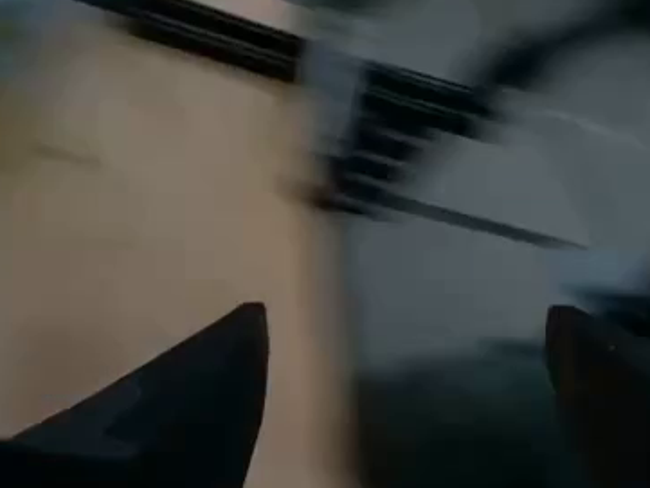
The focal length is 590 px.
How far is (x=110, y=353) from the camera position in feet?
1.365

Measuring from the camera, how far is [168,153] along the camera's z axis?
551 mm

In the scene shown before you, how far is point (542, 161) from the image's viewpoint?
252.7cm

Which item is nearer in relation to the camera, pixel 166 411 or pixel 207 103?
pixel 166 411

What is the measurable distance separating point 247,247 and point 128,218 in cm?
10.2

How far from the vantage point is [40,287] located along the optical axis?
1.392 feet

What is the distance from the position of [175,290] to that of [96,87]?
232 millimetres

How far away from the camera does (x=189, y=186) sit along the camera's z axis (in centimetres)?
53.7

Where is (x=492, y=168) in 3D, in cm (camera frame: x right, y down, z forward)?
(68.0, -30.6, 232.0)

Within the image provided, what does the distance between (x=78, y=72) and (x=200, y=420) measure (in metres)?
0.569

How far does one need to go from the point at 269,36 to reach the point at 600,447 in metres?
0.687

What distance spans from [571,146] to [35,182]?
2693 millimetres

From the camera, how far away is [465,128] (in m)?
0.797

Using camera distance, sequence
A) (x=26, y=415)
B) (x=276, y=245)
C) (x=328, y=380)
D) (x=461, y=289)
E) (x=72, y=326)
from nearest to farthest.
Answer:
(x=26, y=415)
(x=72, y=326)
(x=328, y=380)
(x=276, y=245)
(x=461, y=289)

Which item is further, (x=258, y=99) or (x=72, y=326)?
(x=258, y=99)

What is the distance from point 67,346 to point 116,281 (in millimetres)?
62

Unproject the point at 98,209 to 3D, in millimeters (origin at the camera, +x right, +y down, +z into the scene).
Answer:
(-183, -28, 482)

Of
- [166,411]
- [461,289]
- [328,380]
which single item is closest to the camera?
[166,411]

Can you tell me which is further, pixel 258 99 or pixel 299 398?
pixel 258 99

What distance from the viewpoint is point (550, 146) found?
2626mm

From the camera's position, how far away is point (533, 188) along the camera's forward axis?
235.6 cm

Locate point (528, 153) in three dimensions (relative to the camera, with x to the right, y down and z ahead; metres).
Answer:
(0.903, -0.399, 2.523)

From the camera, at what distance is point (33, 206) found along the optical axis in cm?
46.0
